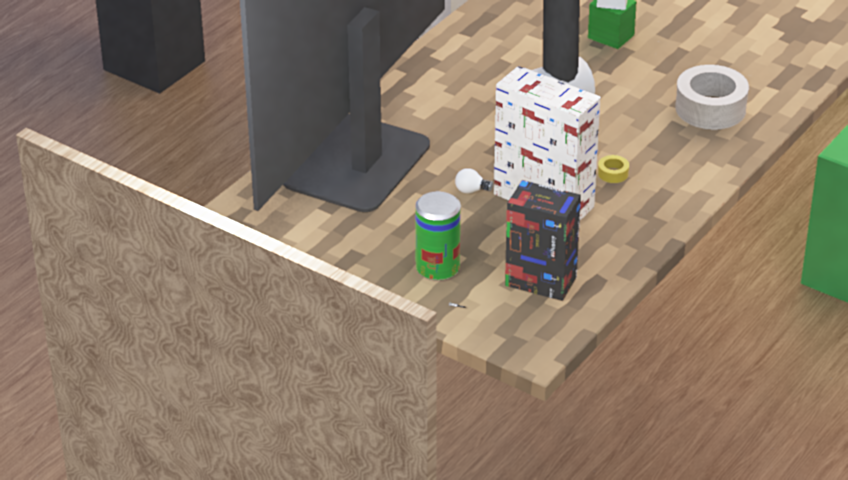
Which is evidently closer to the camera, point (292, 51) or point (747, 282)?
point (292, 51)

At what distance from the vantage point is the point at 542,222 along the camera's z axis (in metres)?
3.100

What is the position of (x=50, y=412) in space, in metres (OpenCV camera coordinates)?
(-0.743, 0.343, 4.299)

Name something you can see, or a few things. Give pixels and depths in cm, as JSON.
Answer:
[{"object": "block", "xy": [612, 24], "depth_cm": 367.4}, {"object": "monitor", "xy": [318, 87], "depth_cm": 322.0}]

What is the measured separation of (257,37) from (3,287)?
5.852 ft

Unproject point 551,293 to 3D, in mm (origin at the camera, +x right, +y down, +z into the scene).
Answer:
(187, 79, 3173)

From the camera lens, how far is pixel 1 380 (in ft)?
14.349

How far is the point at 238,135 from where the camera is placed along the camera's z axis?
5037mm

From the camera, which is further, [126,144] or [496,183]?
[126,144]

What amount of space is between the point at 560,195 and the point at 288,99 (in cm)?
41.8

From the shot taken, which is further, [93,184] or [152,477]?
[152,477]

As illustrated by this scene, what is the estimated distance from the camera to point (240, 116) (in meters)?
5.097

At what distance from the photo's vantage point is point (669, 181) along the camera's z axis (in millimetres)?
3403

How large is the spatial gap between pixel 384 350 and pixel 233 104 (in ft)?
8.236

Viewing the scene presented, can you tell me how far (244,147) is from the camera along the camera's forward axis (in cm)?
499.9

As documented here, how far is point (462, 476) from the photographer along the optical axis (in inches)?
163.51

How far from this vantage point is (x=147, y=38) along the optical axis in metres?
5.082

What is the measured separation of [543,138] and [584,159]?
70mm
